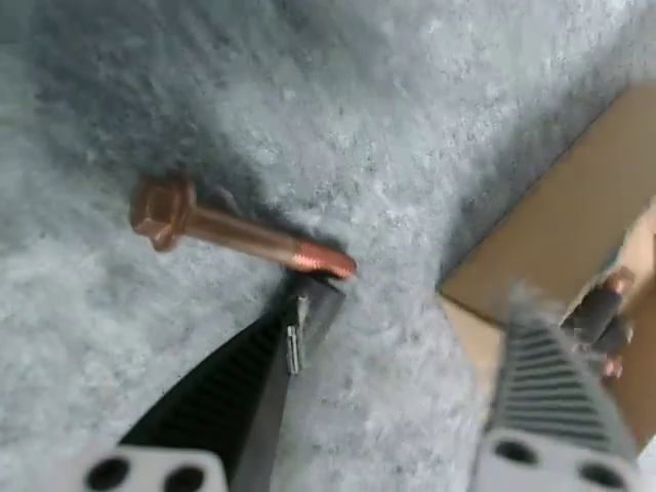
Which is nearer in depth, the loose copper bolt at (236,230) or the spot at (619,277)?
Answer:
the loose copper bolt at (236,230)
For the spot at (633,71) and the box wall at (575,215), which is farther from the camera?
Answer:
the spot at (633,71)
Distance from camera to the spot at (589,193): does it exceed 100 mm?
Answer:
yes
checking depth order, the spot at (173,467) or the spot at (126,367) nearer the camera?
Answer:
the spot at (173,467)
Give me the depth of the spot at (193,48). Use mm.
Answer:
119 mm
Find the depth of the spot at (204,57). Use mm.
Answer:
121 mm
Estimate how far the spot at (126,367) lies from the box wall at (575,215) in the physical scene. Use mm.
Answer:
169 mm
